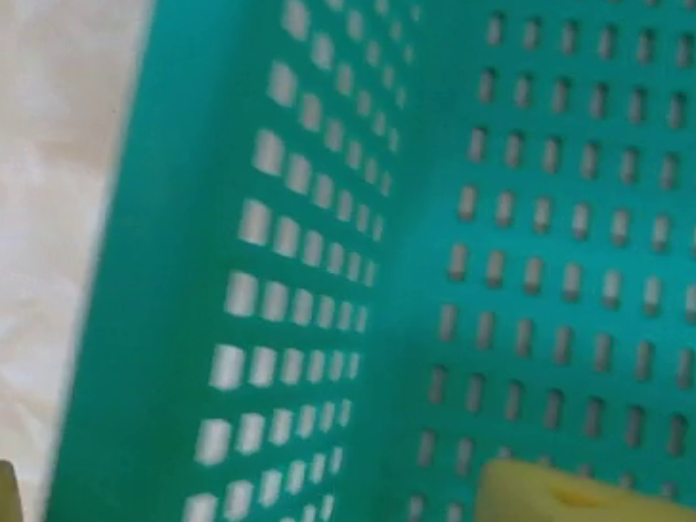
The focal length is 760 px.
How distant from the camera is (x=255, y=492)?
121 millimetres

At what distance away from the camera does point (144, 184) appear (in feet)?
0.279

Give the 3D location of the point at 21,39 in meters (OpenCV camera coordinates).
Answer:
(-0.094, -0.064, 0.204)

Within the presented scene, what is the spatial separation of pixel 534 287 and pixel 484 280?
0.037 ft

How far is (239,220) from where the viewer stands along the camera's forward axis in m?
0.097

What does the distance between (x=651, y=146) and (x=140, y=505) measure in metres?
0.145

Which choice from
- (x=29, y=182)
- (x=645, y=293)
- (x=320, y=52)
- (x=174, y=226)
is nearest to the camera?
(x=174, y=226)

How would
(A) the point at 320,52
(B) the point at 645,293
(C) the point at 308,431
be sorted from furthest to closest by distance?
(B) the point at 645,293 → (C) the point at 308,431 → (A) the point at 320,52

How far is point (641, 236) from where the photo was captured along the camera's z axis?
0.593ft

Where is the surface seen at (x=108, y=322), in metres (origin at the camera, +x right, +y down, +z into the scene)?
(-0.028, 0.007, 0.084)

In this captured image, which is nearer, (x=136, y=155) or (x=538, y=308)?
(x=136, y=155)

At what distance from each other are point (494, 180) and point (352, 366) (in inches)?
2.17

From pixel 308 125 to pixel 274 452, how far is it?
5.5 cm

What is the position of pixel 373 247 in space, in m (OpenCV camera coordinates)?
(0.005, -0.003, 0.173)

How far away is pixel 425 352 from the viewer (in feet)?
0.596

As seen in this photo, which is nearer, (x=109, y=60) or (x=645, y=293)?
(x=645, y=293)

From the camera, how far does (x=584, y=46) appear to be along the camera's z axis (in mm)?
185

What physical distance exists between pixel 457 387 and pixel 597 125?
69mm

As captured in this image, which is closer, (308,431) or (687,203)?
(308,431)

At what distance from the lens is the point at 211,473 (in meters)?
0.102

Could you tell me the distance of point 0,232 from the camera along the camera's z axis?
19.9cm

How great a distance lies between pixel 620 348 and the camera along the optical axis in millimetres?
179
